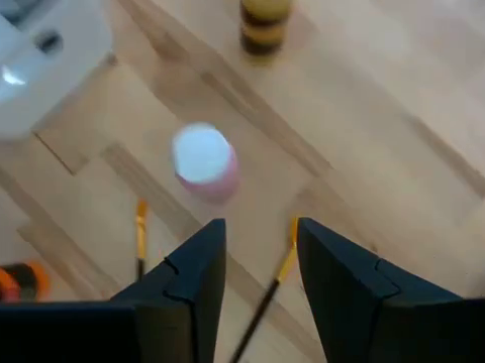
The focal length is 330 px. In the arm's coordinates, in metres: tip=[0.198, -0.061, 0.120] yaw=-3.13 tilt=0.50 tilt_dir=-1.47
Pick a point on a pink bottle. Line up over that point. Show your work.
Pink bottle: at (204, 159)
Spot straight below the gripper: (261, 229)
Error right in the image ≈ -0.028 m
Error up in the image ≈ 0.032 m
Image right, in the arm's axes = (cos(yaw), sin(yaw)) = (cos(-3.13), sin(-3.13)) = (-1.000, -0.012)
Image up, in the arm's axes = (-sin(yaw), cos(yaw)) = (0.012, -1.000)
Move = error right × image right + error up × image up = -0.028 × (-1.000, -0.012) + 0.032 × (0.012, -1.000) = (0.028, -0.032) m
Target = tip + move = (0.198, -0.061) + (0.028, -0.032) = (0.226, -0.093) m
Distance to move = √(0.028² + (-0.032)²) = 0.043 m
Lined up already (within 0.02 m)? 0.043 ≥ 0.02, so no
